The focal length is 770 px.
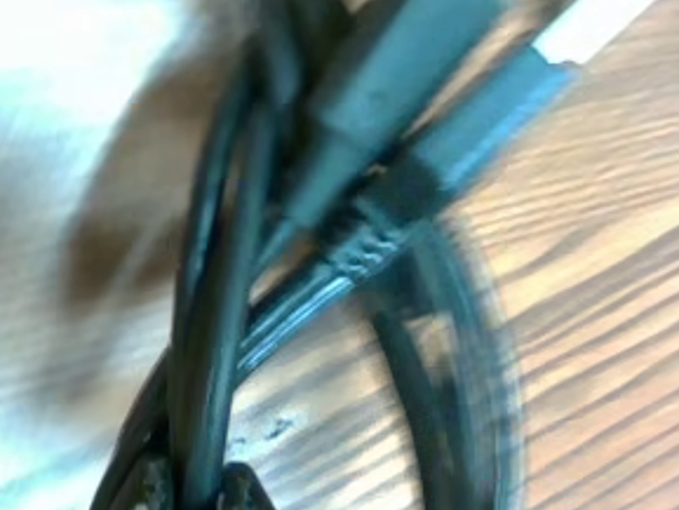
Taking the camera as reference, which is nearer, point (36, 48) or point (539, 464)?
point (36, 48)

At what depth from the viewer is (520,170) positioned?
0.665 feet

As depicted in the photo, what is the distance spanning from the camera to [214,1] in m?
0.160

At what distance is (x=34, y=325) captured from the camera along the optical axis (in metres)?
0.150

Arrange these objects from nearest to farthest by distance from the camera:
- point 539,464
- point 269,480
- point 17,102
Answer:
1. point 17,102
2. point 269,480
3. point 539,464

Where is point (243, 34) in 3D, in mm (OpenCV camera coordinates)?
(-21, -48, 164)

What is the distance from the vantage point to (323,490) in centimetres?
18.6

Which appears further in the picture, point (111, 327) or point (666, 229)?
point (666, 229)

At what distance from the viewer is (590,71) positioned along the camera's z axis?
8.25 inches

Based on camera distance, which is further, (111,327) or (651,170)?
(651,170)

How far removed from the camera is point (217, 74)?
0.162 meters

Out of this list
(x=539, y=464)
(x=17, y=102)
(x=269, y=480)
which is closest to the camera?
(x=17, y=102)

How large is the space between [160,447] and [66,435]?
6.3 cm

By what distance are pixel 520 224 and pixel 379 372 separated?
53 mm

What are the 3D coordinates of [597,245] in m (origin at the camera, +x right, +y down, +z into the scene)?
(0.067, -0.003, 0.217)

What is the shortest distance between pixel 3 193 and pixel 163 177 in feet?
0.109

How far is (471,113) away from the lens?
14.8 cm

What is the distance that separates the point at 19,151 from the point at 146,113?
27 mm

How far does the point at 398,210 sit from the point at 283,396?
0.059 m

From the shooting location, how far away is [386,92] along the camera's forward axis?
0.137m

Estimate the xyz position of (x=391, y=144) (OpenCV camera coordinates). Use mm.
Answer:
(9, -20, 143)

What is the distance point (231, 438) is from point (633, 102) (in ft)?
0.454

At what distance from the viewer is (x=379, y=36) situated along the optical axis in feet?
0.446
